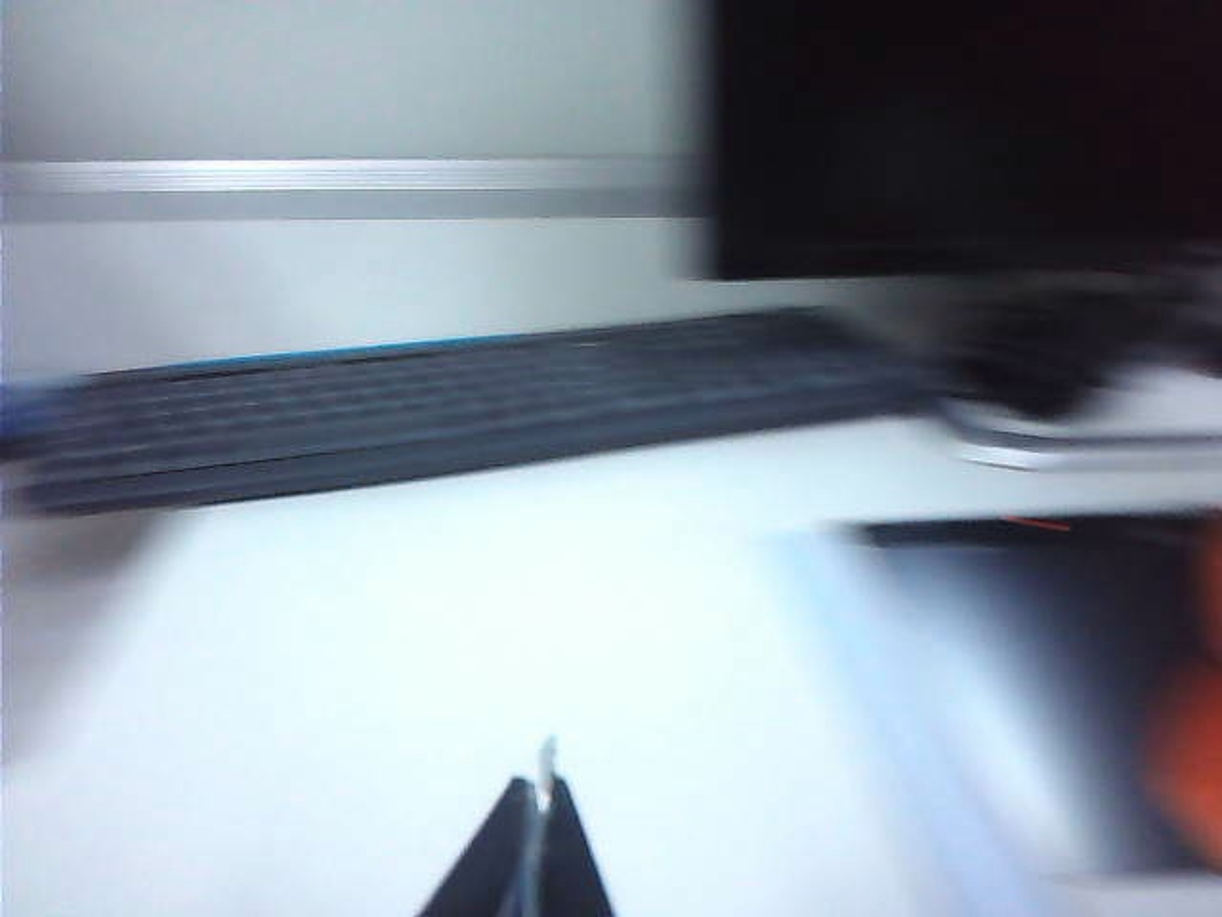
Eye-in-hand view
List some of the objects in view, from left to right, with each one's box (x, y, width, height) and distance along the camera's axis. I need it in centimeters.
black keyboard: [6, 309, 920, 203], 40.1 cm
black computer monitor: [712, 0, 510, 277], 39.1 cm

